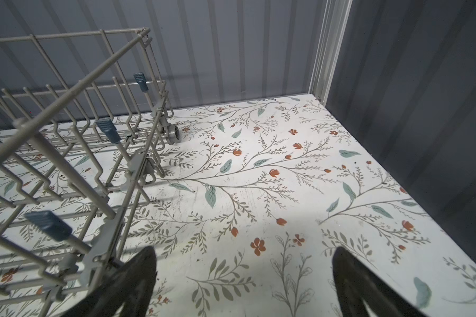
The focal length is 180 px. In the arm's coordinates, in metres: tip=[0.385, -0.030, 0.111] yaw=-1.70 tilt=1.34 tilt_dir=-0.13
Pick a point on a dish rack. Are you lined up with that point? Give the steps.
Dish rack: pixel (34, 144)
Where the gripper would land if it went straight down: (245, 307)
Gap right in the picture ≈ -0.098 m
Gap up in the picture ≈ 0.029 m
Picture right, in the arm's axes = (cos(yaw), sin(yaw)) = (cos(-1.70), sin(-1.70)) = (-0.129, -0.992)
Picture up, in the arm's axes = (-sin(yaw), cos(yaw)) = (0.992, -0.129)
Move = gap right · picture right + gap up · picture up = -0.098 · (-0.129, -0.992) + 0.029 · (0.992, -0.129) = (0.041, 0.093) m
Goal = tip + move = (0.385, -0.030) + (0.041, 0.093) = (0.426, 0.063) m
Distance to move = √(0.041² + 0.093²) = 0.102 m
Lined up (within 0.02 m)? 0.102 ≥ 0.02, so no
